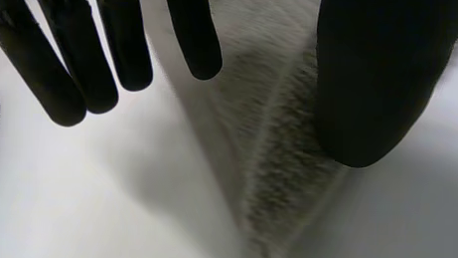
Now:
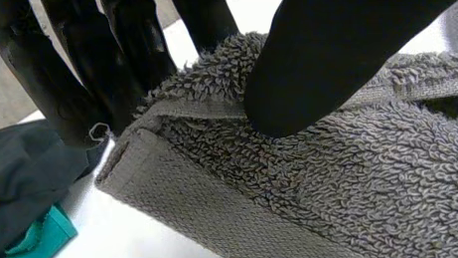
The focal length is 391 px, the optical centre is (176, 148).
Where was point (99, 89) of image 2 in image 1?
moved
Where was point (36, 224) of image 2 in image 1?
out of view
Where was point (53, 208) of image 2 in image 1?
out of view
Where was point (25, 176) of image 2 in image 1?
out of view
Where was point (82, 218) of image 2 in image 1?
out of view
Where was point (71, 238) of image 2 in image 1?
out of view
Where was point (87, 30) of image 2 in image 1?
moved
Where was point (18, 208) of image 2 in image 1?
out of view
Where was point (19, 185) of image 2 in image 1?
out of view
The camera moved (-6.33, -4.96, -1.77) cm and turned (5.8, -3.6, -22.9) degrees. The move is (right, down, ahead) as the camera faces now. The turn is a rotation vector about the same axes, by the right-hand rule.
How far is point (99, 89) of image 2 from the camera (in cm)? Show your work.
In image 1: it moved, so can't triangulate
Depth by eye: about 12.5 cm
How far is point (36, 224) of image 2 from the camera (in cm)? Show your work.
In image 1: out of view, so can't triangulate
Depth by eye: about 31.1 cm
